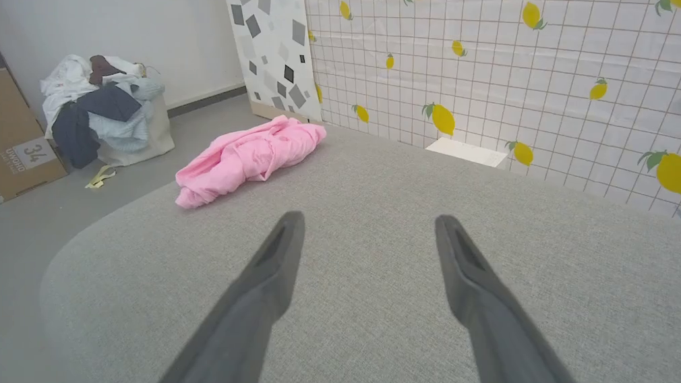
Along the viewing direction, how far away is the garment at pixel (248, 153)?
455mm
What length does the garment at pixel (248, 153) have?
232mm
